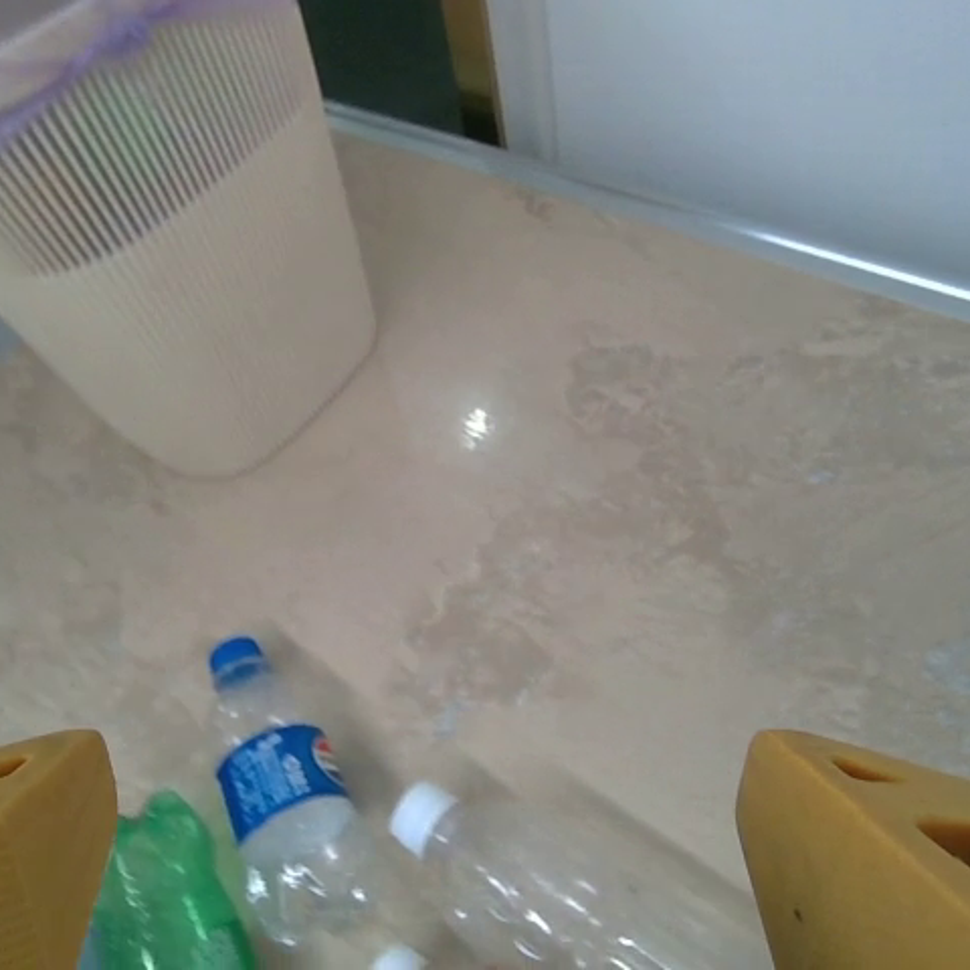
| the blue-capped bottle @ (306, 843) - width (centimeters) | 5.4 |
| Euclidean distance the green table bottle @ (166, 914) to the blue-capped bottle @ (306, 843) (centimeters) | 6.8 |
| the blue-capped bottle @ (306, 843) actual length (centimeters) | 14.9 |
